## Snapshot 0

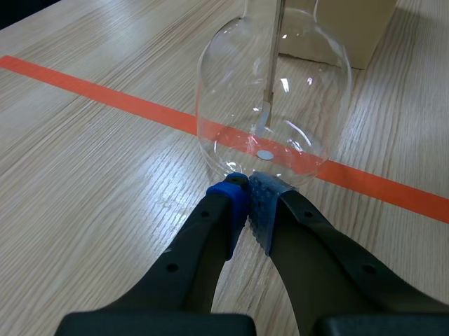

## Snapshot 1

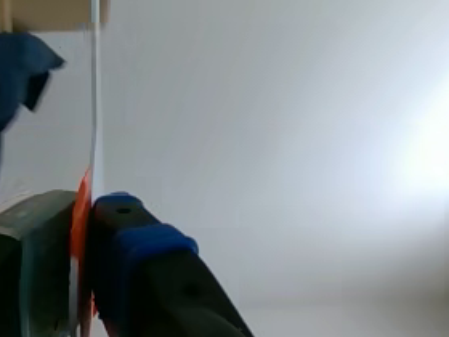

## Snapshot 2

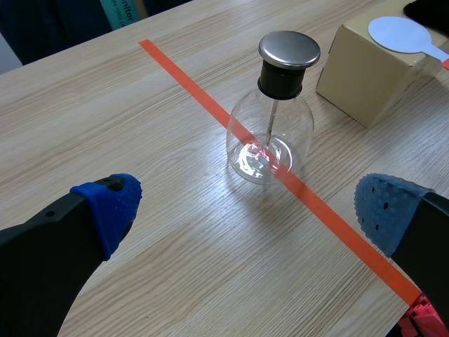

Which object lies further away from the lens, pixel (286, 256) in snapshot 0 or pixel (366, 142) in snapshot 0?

Pixel (366, 142) in snapshot 0 lies farther out.

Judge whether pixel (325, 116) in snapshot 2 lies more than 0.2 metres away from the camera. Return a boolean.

True

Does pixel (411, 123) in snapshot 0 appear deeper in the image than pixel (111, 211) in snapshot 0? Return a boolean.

True

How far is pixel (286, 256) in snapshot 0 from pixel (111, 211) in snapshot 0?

It comes to 0.130 metres.

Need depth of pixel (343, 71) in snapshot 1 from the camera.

That's 1.390 metres.

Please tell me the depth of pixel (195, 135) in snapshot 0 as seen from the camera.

About 0.223 metres.

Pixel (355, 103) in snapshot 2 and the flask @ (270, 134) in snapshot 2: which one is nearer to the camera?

Should be the flask @ (270, 134) in snapshot 2.

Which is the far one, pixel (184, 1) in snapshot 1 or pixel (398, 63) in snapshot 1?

Pixel (398, 63) in snapshot 1 is deeper.

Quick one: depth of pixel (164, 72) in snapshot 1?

1.320 metres, roughly.

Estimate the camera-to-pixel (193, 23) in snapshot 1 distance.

Roughly 1.218 metres from the viewpoint.

